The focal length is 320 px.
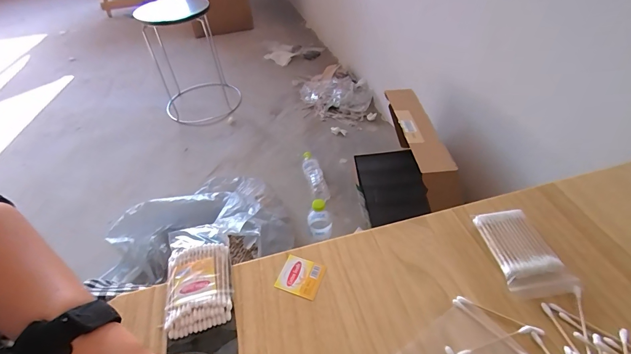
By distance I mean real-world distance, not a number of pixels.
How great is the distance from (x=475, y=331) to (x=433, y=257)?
7.7cm

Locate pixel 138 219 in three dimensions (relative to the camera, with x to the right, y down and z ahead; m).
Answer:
(-0.516, 0.125, 0.932)

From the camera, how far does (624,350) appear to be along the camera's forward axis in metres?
0.261

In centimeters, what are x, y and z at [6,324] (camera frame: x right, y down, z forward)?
(-22.5, 10.8, 23.3)

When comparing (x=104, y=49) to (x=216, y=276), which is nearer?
(x=216, y=276)

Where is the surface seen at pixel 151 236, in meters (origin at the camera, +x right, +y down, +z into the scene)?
(-0.468, 0.169, 0.913)

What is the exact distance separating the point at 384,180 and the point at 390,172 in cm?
4.1

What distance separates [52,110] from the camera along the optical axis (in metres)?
1.577

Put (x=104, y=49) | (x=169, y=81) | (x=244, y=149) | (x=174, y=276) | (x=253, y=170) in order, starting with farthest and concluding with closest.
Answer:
(x=104, y=49) → (x=169, y=81) → (x=244, y=149) → (x=253, y=170) → (x=174, y=276)

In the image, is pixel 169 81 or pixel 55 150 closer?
pixel 55 150

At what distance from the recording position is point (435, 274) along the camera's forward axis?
0.321 metres

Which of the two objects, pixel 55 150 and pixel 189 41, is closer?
pixel 55 150

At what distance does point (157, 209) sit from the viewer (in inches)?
36.54

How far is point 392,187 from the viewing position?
3.231ft

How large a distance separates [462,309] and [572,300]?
0.097 metres

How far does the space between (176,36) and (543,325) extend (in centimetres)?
242.7

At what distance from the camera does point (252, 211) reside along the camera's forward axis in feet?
2.732

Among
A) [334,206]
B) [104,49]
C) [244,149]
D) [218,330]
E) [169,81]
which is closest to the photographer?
[218,330]

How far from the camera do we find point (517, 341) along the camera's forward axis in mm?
271

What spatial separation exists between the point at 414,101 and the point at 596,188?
1.741 ft

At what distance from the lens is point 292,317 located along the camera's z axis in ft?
0.985

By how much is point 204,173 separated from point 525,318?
1149 mm

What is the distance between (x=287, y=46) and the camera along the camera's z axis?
73.74 inches
